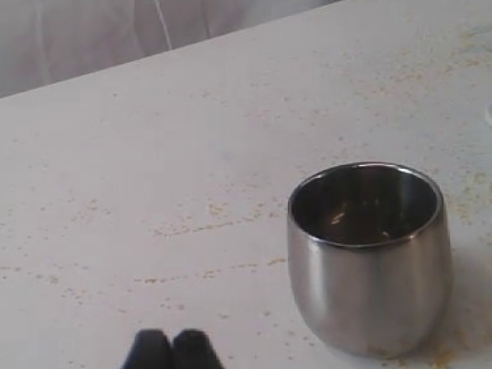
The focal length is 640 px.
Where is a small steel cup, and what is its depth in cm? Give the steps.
Location: (368, 228)
Opposite edges: (370, 162), (370, 355)
Size in the image = 355 − 162 = 193 px
Physical size ≈ 9.1 cm
Distance from the camera = focal length × physical size ÷ size in the image = 640 × 9.1 ÷ 193 = 30.2 cm
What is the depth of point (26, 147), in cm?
59.9
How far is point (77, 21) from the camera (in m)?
0.773
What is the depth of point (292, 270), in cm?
31.0
